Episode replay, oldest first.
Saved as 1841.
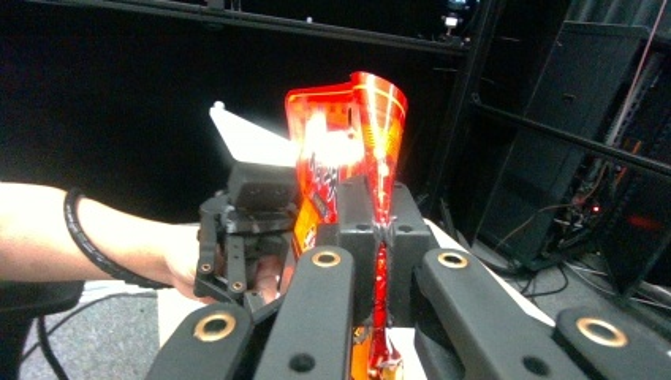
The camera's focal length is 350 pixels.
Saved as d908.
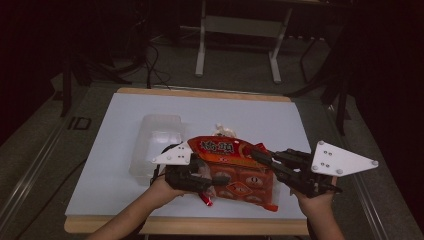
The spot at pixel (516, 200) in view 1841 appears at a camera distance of five feet.
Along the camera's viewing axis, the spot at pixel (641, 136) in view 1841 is five feet out.
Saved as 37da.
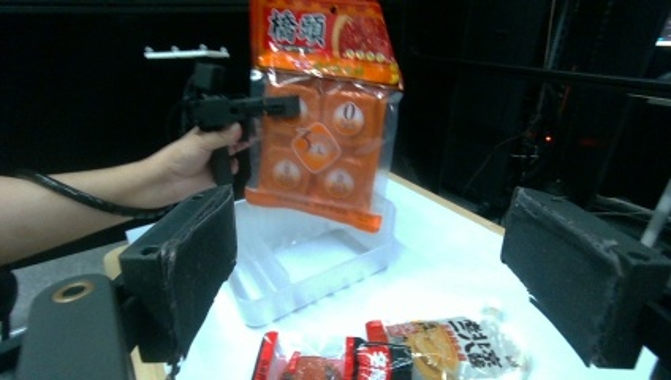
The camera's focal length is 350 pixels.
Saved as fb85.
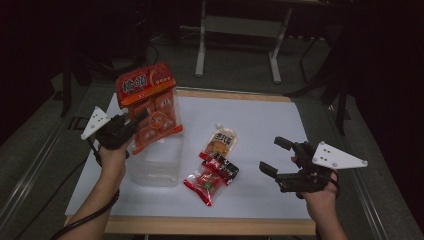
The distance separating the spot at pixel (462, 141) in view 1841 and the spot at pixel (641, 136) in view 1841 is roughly three feet.
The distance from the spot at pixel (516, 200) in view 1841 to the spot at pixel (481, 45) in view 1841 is two feet.
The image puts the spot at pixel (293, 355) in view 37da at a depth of one foot.
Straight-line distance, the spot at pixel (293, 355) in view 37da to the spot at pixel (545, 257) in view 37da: one foot.
